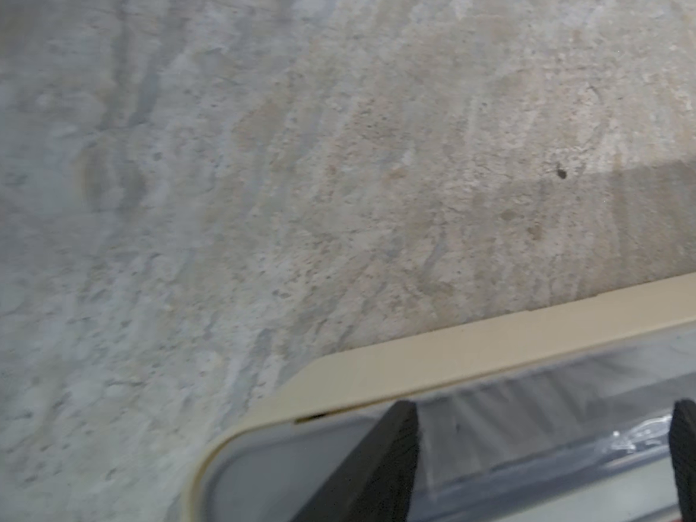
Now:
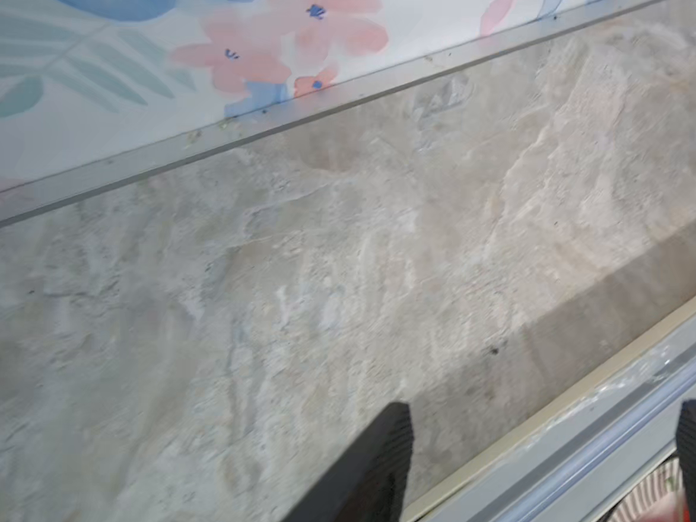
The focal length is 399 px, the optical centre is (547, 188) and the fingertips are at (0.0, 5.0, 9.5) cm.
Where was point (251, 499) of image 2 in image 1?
[121, 226]
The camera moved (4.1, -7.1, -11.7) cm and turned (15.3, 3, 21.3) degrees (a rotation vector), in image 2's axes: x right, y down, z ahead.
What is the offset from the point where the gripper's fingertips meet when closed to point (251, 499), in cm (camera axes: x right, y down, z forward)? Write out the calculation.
In image 1: (121, 226)
Lens distortion: small
Without the rotation = (121, 226) rotated by (-15.3, -3, -21.3) degrees = (87, 536)
Parallax in x = 87 - 251 = -164 px
Pixels from centre = 87 - 547 = -460 px
Depth = (focal length * move right - pixels from centre * move ahead) / parallax = (399 * 4.1 - (-460) * (-11.7)) / (-164) = (1635.9 - 5382) / (-164) = -3746.1 / (-164) = 22.8 cm
Right of the camera ≈ -17.0 cm
Down from the camera ≈ 16.7 cm
Offset = (right, down, depth) - fingertips = (-17.0, 16.7, 22.8) - (0.0, 5.0, 9.5) = (-17.0, 11.7, 13.3) cm
Would closing now pinch that exact spot? no
